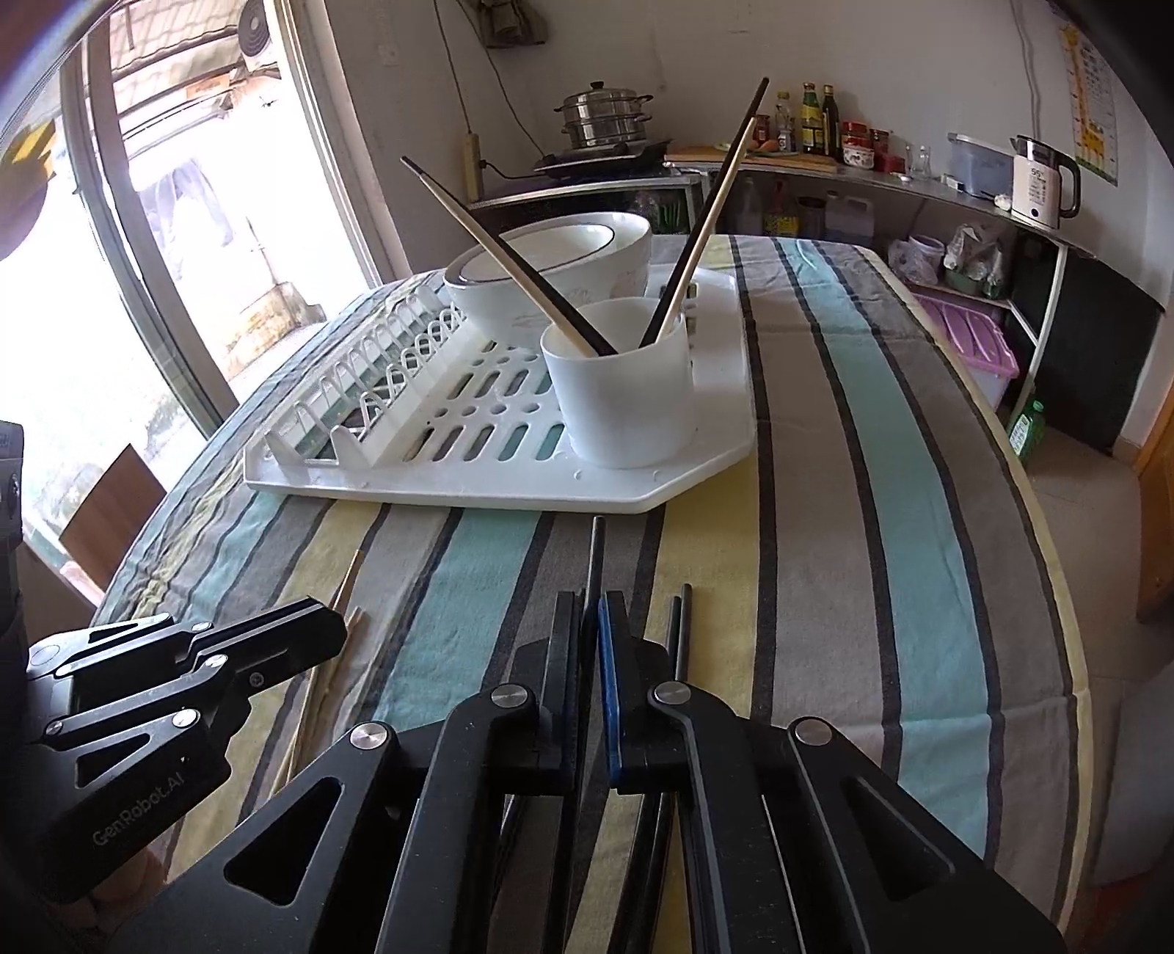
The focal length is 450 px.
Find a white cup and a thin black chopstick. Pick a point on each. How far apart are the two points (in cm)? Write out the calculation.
White cup: pixel (625, 405), depth ≈ 18.9 cm
Thin black chopstick: pixel (679, 276), depth ≈ 18.8 cm
Difference in the image plane ≈ 6.8 cm
Depth difference = 18.9 - 18.8 = 0.1 cm
Straight-line distance = √(difference in the image plane² + depth difference²) = √(6.8² + 0.1²) = 6.8 cm
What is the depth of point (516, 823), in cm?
12.4
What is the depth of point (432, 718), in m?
0.157
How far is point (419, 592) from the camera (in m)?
0.200
